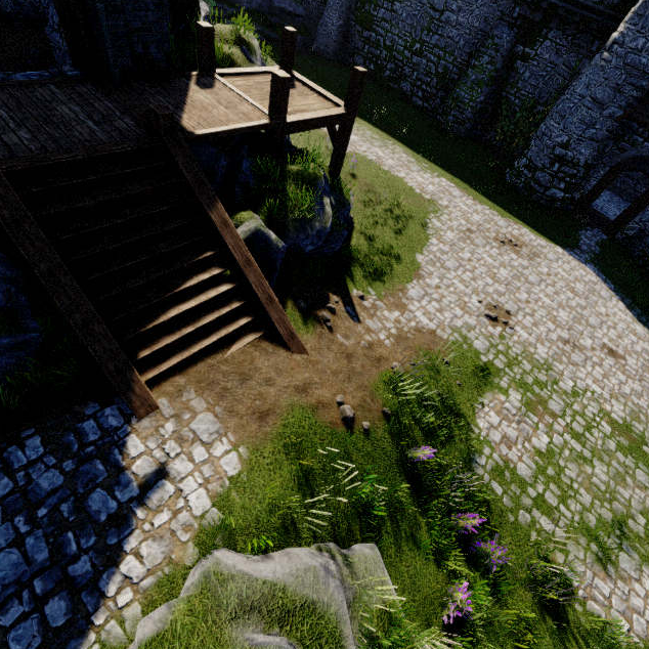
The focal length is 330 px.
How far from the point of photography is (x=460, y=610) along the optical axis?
20.5 feet

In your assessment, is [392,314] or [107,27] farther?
[392,314]

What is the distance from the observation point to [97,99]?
7.02 meters

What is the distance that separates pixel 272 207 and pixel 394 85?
2568 centimetres

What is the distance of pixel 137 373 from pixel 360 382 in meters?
4.64

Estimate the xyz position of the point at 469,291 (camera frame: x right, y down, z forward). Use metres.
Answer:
(5.55, -1.27, 12.53)

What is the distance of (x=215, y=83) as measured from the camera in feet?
29.1

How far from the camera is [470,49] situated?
21938 millimetres

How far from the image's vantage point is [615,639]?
6706 millimetres

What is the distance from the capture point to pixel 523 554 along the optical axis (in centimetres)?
736

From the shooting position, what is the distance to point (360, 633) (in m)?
4.52

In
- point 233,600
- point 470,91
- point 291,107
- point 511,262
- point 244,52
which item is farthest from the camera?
point 470,91

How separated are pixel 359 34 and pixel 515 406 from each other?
3066 centimetres

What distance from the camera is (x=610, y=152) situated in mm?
17449

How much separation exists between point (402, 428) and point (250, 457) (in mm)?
3876

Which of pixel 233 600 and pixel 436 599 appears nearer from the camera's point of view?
pixel 233 600

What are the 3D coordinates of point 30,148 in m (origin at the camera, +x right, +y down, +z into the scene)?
(-5.00, -2.98, 5.59)

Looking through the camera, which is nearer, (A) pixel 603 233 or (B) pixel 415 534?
(B) pixel 415 534

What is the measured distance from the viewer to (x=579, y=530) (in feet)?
25.9

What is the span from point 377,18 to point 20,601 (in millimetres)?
34605

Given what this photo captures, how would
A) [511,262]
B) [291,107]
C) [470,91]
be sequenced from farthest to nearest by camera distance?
1. [470,91]
2. [511,262]
3. [291,107]

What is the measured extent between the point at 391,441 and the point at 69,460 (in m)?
5.96

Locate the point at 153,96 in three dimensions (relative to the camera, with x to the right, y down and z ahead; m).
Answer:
(-3.98, -5.29, 7.65)
